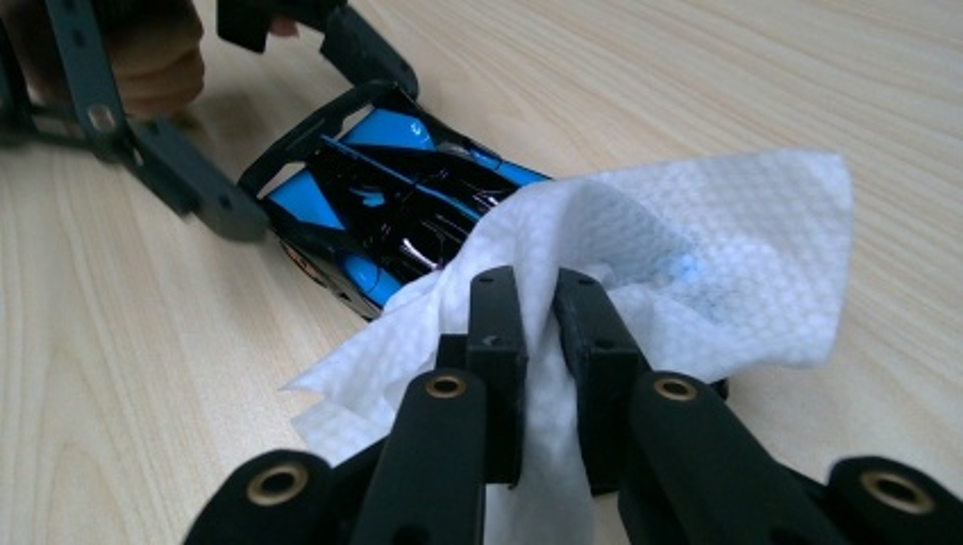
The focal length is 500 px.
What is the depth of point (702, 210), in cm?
11.2
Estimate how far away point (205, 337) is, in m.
0.16
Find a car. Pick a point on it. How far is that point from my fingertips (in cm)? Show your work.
Where the fingertips would meet: at (519, 301), depth ≈ 11.2 cm
Car: at (391, 189), depth ≈ 15.2 cm
Forward = object depth − fingertip depth = 15.2 − 11.2 = 4.0 cm
Right of the fingertips ≈ -3.6 cm
Down from the fingertips ≈ -3.2 cm
Distance = √(forward² + right² + down²) = √(4.0² + (-3.6)² + (-3.2)²) = 6.3 cm
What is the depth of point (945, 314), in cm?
13.0
